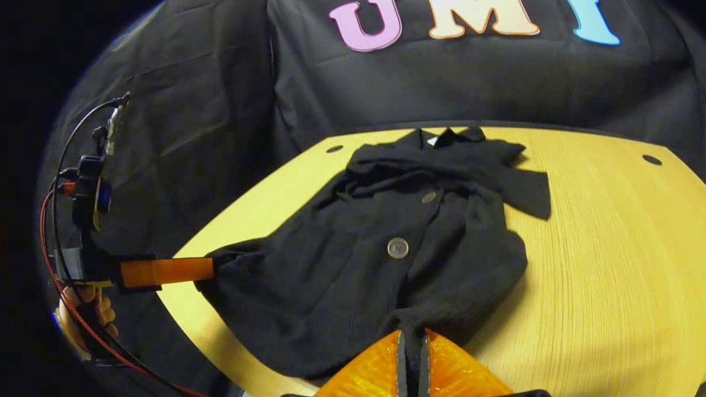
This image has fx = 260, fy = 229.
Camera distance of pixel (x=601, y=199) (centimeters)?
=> 23.7 cm
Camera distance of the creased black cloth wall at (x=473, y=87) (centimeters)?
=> 71.7 cm
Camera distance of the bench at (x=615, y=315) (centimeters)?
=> 10.8 cm
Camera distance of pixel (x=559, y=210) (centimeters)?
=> 25.0 cm
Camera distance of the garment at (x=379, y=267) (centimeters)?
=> 23.9 cm
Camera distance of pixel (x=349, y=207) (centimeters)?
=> 37.9 cm
